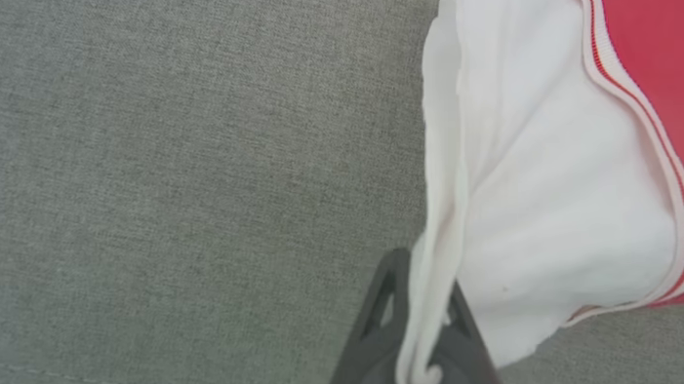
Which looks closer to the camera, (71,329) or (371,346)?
(371,346)

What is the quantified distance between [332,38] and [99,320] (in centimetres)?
13.9

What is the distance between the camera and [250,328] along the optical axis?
0.185 metres

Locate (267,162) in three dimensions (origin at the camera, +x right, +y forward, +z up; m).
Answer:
(-0.028, 0.193, 0.011)

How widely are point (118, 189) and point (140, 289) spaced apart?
0.125 ft

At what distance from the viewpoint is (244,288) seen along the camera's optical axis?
0.611 feet

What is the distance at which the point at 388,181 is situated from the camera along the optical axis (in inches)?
7.54

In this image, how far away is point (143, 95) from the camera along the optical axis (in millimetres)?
197

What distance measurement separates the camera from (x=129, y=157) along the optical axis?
193 mm

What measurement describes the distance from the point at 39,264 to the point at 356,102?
130 mm

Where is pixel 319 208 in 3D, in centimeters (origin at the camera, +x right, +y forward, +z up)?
(-0.8, 19.0, -0.6)

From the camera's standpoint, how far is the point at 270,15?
20.4 centimetres

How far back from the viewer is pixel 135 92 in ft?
0.648

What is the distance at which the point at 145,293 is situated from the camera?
0.187 metres

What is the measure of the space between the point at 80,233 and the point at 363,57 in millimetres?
126

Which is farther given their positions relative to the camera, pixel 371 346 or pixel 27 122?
pixel 27 122

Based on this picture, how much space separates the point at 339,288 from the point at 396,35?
0.353 ft

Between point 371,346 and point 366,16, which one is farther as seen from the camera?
point 366,16

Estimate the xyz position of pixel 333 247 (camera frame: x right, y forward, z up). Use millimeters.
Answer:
(-3, 188, -22)

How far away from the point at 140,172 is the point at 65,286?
0.048 metres

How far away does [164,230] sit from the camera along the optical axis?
0.189 meters
